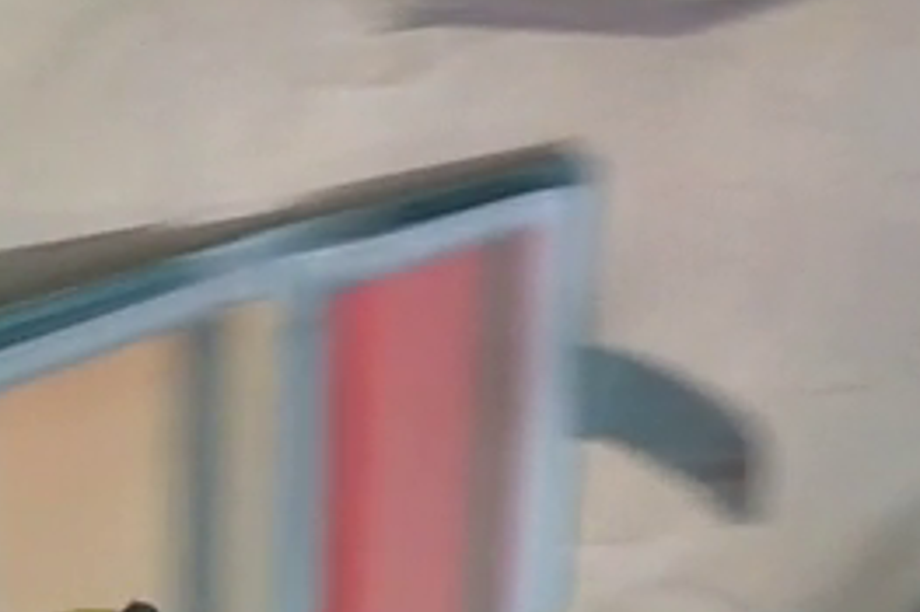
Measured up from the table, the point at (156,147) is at 0.0 centimetres.
